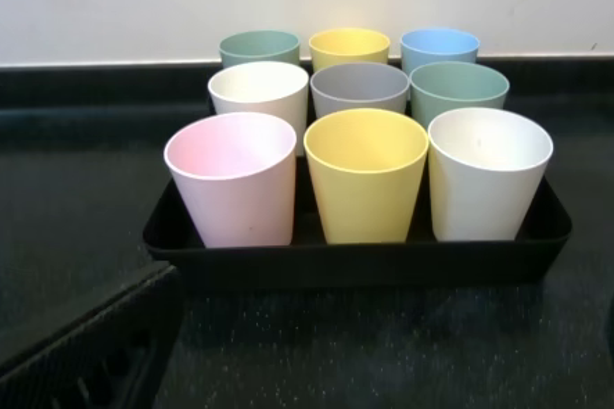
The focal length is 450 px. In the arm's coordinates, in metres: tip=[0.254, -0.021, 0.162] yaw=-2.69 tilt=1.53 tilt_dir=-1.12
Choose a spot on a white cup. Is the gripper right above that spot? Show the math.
White cup: at (489, 144)
Where the gripper would land: below the picture
Error right in the picture ≈ 0.069 m
Error up in the picture ≈ 0.216 m
Picture right, in the arm's axes = (cos(yaw), sin(yaw)) = (cos(-2.69), sin(-2.69)) = (-0.900, -0.436)
Picture up, in the arm's axes = (-sin(yaw), cos(yaw)) = (0.436, -0.900)
Move = error right × picture right + error up × picture up = 0.069 × (-0.900, -0.436) + 0.216 × (0.436, -0.900) = (0.032, -0.224) m
Goal = tip + move = (0.254, -0.021) + (0.032, -0.224) = (0.286, -0.245) m
Distance to move = √(0.032² + (-0.224)²) = 0.226 m
Lined up (within 0.02 m)? 0.226 ≥ 0.02, so no
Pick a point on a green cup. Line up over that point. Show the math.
Green cup: at (453, 85)
Where the gripper would land: below the picture
Error right in the picture ≈ 0.053 m
Error up in the picture ≈ 0.316 m
Picture right, in the arm's axes = (cos(yaw), sin(yaw)) = (cos(-2.69), sin(-2.69)) = (-0.900, -0.436)
Picture up, in the arm's axes = (-sin(yaw), cos(yaw)) = (0.436, -0.900)
Move = error right × picture right + error up × picture up = 0.053 × (-0.900, -0.436) + 0.316 × (0.436, -0.900) = (0.090, -0.308) m
Goal = tip + move = (0.254, -0.021) + (0.090, -0.308) = (0.344, -0.329) m
Distance to move = √(0.090² + (-0.308)²) = 0.321 m
Already lined up (within 0.02 m)? 0.321 ≥ 0.02, so no
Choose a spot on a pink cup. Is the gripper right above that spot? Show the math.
Pink cup: at (229, 154)
Where the gripper would land: below the picture
Error right in the picture ≈ -0.107 m
Error up in the picture ≈ 0.192 m
Picture right, in the arm's axes = (cos(yaw), sin(yaw)) = (cos(-2.69), sin(-2.69)) = (-0.900, -0.436)
Picture up, in the arm's axes = (-sin(yaw), cos(yaw)) = (0.436, -0.900)
Move = error right × picture right + error up × picture up = -0.107 × (-0.900, -0.436) + 0.192 × (0.436, -0.900) = (0.180, -0.126) m
Goal = tip + move = (0.254, -0.021) + (0.180, -0.126) = (0.434, -0.147) m
Distance to move = √(0.180² + (-0.126)²) = 0.220 m
Lined up (within 0.02 m)? 0.220 ≥ 0.02, so no
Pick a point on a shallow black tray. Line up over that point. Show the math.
Shallow black tray: at (312, 264)
Where the gripper would land: below the picture
Error right in the picture ≈ -0.044 m
Error up in the picture ≈ 0.141 m
Picture right, in the arm's axes = (cos(yaw), sin(yaw)) = (cos(-2.69), sin(-2.69)) = (-0.900, -0.436)
Picture up, in the arm's axes = (-sin(yaw), cos(yaw)) = (0.436, -0.900)
Move = error right × picture right + error up × picture up = -0.044 × (-0.900, -0.436) + 0.141 × (0.436, -0.900) = (0.101, -0.108) m
Goal = tip + move = (0.254, -0.021) + (0.101, -0.108) = (0.355, -0.129) m
Distance to move = √(0.101² + (-0.108)²) = 0.148 m
Already lined up (within 0.02 m)? 0.148 ≥ 0.02, so no
